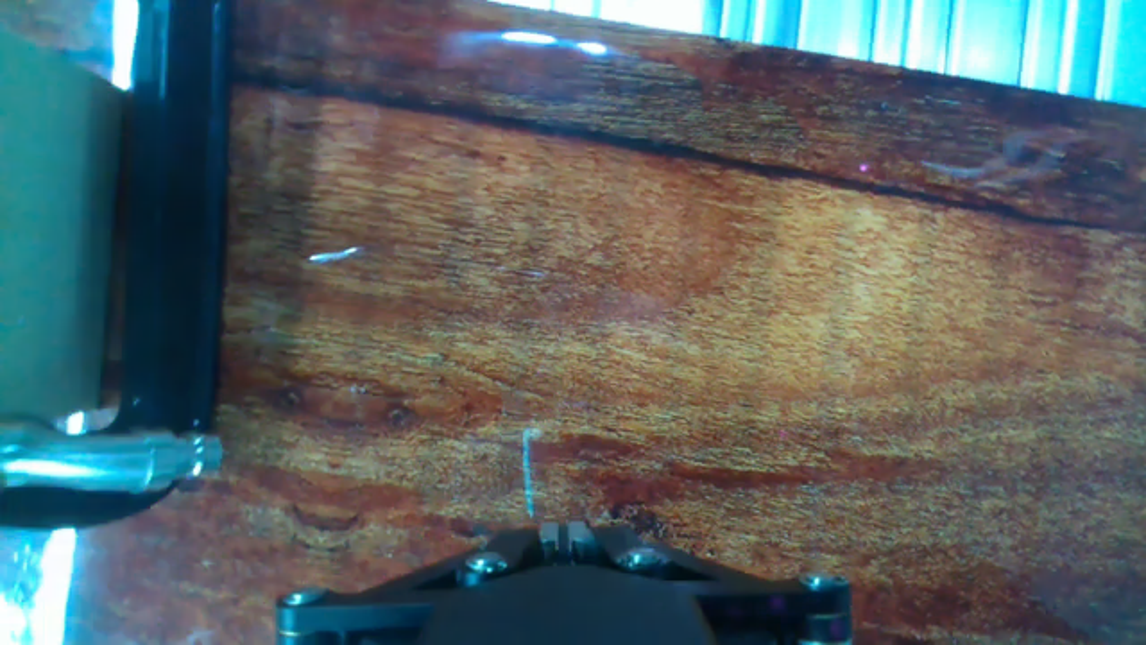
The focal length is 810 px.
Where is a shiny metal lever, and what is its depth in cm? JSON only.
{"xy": [136, 463], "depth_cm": 26.2}
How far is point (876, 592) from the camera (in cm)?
41.7
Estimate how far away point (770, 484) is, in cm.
41.7
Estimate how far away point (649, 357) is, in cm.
41.6
